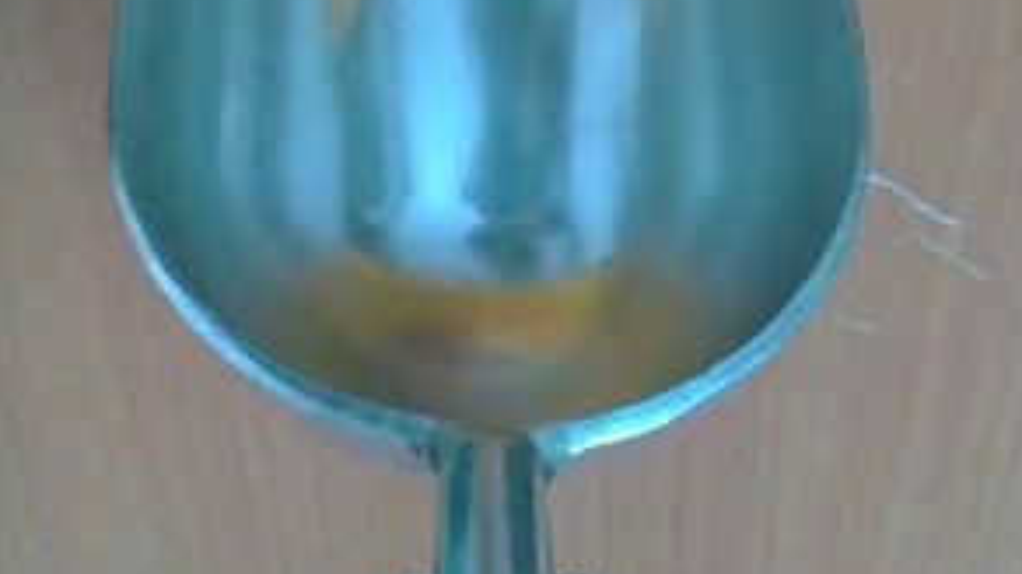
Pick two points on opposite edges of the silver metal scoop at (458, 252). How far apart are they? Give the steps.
Physical size: about 5.2 cm
Endpoints: (145, 252), (841, 252)
Size in the image = 841 - 145 = 696 px
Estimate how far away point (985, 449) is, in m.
0.268
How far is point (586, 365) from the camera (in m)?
0.102
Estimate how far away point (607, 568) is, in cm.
29.8
